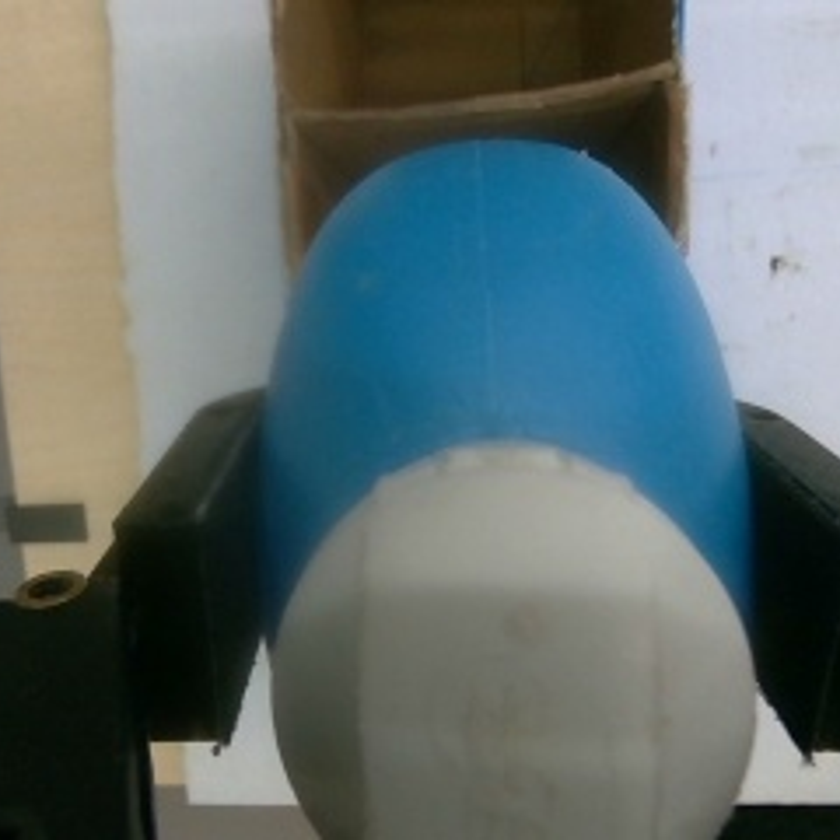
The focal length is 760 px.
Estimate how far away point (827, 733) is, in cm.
7.7
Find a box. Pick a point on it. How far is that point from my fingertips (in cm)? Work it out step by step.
Where the fingertips would meet: at (471, 470), depth ≈ 11.4 cm
Box: at (407, 75), depth ≈ 33.7 cm
Forward = object depth − fingertip depth = 33.7 − 11.4 = 22.3 cm
Right of the fingertips ≈ -0.9 cm
Down from the fingertips ≈ -16.1 cm
Total distance = √(forward² + right² + down²) = √(22.3² + (-0.9)² + (-16.1)²) = 27.5 cm
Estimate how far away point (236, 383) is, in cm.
36.8
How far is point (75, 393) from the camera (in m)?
0.39
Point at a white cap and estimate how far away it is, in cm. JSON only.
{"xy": [516, 687], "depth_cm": 5.5}
